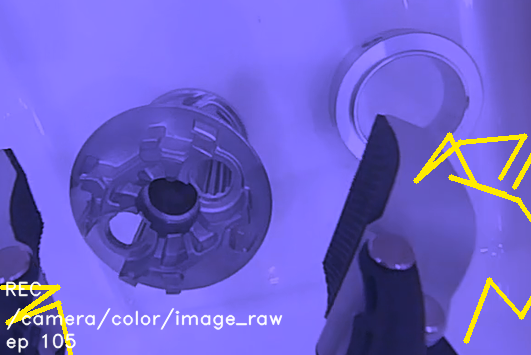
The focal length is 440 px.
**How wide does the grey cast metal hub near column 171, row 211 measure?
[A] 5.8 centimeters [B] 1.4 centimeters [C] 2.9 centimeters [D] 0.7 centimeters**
A

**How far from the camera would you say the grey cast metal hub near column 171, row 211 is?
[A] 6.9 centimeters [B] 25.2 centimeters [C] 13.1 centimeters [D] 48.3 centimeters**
C

